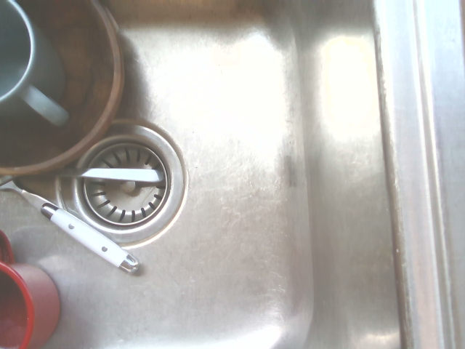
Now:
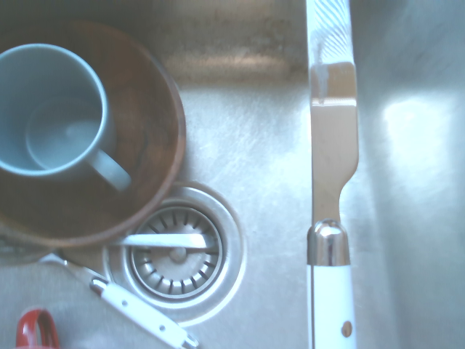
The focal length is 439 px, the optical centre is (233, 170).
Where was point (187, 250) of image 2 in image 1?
[136, 183]
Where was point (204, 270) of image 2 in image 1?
[153, 201]
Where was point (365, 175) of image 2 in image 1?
[298, 114]
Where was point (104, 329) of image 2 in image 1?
[55, 249]
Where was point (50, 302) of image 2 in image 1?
[8, 225]
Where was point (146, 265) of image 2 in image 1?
[100, 196]
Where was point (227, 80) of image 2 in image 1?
[175, 18]
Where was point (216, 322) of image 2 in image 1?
[157, 247]
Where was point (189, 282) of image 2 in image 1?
[139, 212]
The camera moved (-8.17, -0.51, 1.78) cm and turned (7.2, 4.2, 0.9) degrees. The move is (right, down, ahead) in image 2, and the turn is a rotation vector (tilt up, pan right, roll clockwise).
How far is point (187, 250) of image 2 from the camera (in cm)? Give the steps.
Same point in image 1: (136, 183)
Lens distortion: small
Corrected for the turn = (136, 183) rotated by (-7.2, -4.2, -0.9) degrees = (101, 241)
Parallax in x = 101 - 187 = -86 px
Pixels from centre = 101 - 233 = -132 px
Depth = (focal length × move right - pixels from centre × move ahead) / parallax = (439 × (-8.17) - (-132) × 1.78) / (-86) = (-3586.63 - (-234.96)) / (-86) = -3351.67 / (-86) = 39.0 cm
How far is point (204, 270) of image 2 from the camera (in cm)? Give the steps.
Same point in image 1: (153, 201)
Lens distortion: small
Corrected for the turn = (153, 201) rotated by (-7.2, -4.2, -0.9) degrees = (118, 260)
Parallax in x = 118 - 204 = -86 px
Pixels from centre = 118 - 233 = -115 px
Depth = (focal length × move right - pixels from centre × move ahead) / parallax = (439 × (-8.17) - (-115) × 1.78) / (-86) = (-3586.63 - (-204.7)) / (-86) = -3381.93 / (-86) = 39.3 cm
